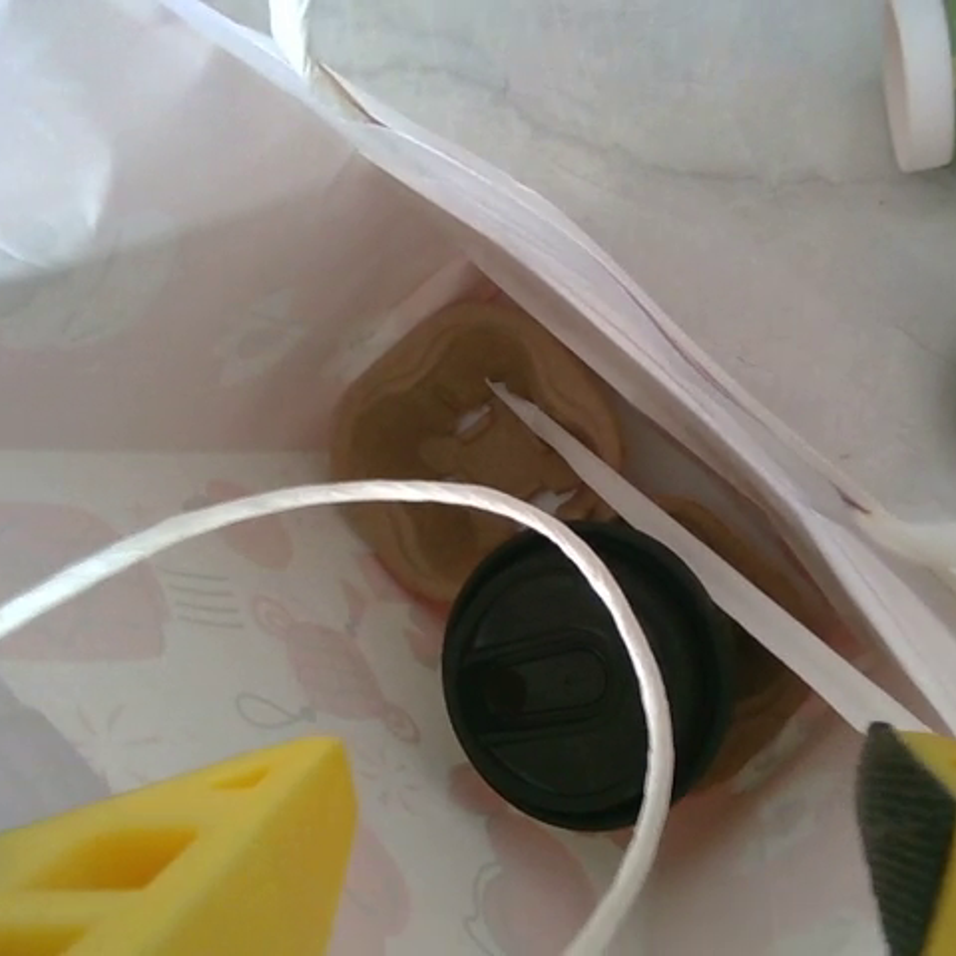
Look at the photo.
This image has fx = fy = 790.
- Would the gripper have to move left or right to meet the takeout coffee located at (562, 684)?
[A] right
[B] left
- [B]
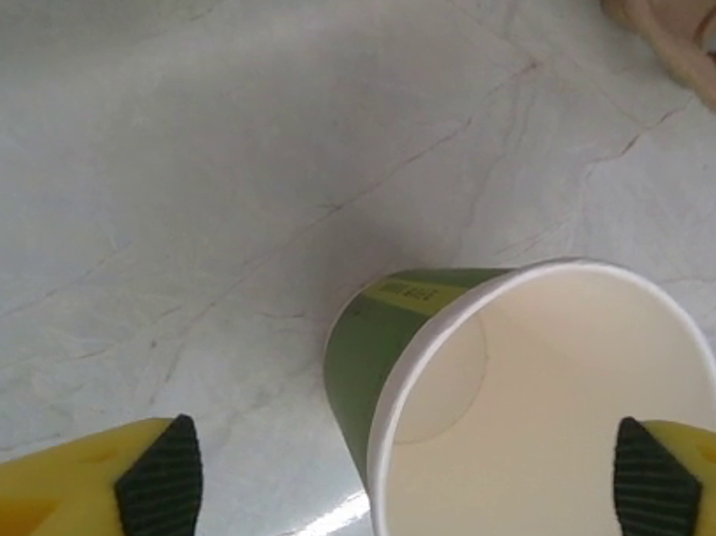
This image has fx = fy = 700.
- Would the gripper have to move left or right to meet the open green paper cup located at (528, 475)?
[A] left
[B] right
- [B]
